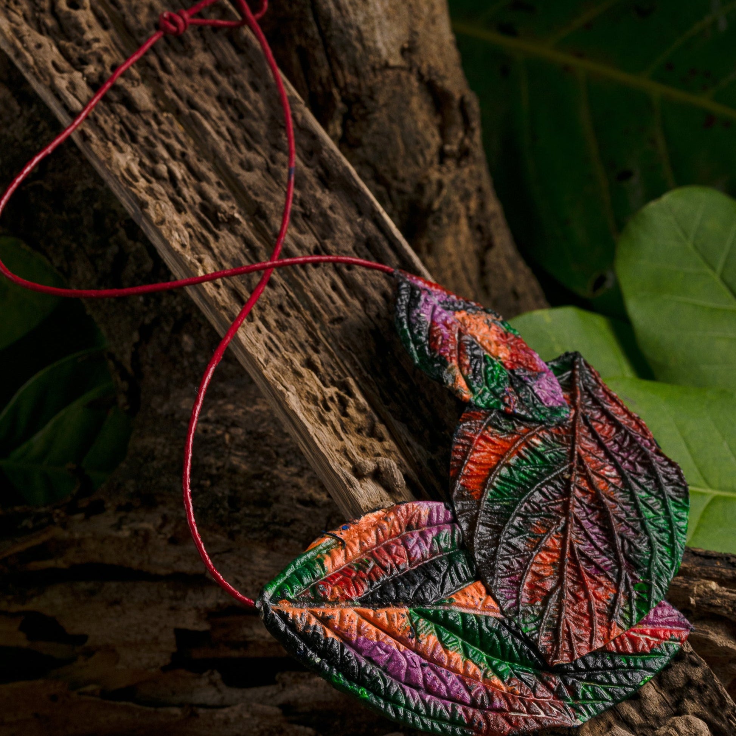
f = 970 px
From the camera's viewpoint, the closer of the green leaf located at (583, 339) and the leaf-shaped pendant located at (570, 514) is the leaf-shaped pendant.
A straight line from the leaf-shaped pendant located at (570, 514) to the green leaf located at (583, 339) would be 7.8 cm long.
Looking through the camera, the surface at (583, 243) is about 32.3 cm away.
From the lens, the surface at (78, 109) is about 21.2 cm away.
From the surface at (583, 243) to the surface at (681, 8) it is 7.8 cm.
